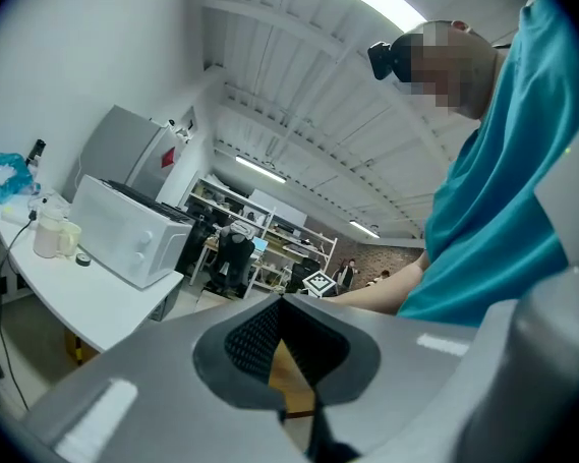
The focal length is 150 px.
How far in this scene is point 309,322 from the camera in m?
0.080

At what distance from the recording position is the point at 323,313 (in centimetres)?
8.0

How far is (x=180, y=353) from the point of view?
0.042 meters

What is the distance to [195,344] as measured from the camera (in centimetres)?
4.8

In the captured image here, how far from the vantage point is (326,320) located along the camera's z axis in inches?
2.93

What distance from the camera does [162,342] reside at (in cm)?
4.5

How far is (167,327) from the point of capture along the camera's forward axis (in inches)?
2.18

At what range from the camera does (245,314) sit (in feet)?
0.248

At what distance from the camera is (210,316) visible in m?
0.070
